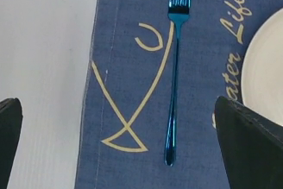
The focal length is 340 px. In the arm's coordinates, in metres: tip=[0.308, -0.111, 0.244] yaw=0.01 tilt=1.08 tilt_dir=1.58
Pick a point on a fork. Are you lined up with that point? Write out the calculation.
Fork: at (175, 72)
Spot straight below the gripper: (119, 124)
Error right in the image ≈ 0.063 m
Error up in the image ≈ 0.055 m
Image right, in the arm's axes = (cos(yaw), sin(yaw)) = (cos(0.01), sin(0.01)) = (1.000, 0.010)
Image up, in the arm's axes = (-sin(yaw), cos(yaw)) = (-0.010, 1.000)
Move = error right × image right + error up × image up = 0.063 × (1.000, 0.010) + 0.055 × (-0.010, 1.000) = (0.062, 0.056) m
New position = tip + move = (0.308, -0.111) + (0.062, 0.056) = (0.370, -0.055) m
Distance to move = √(0.062² + 0.056²) = 0.084 m
Lined up (within 0.02 m)? 0.084 ≥ 0.02, so no
